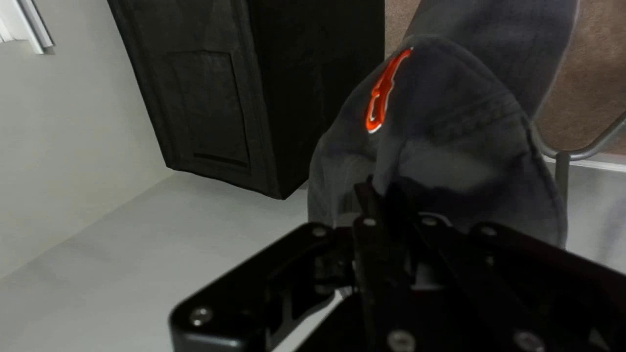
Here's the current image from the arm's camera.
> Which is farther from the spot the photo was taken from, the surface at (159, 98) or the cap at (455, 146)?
I'd go with the surface at (159, 98).
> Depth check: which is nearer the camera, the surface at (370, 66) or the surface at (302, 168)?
The surface at (302, 168).
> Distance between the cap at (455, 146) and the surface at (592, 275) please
70 millimeters
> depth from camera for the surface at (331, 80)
Close to 1075 millimeters.
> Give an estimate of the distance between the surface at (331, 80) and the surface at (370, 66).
Around 284 millimeters.
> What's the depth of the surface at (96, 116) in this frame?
That's 1163 millimeters.
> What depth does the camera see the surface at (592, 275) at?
99 millimeters.
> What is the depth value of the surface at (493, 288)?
Maybe 87 millimeters.
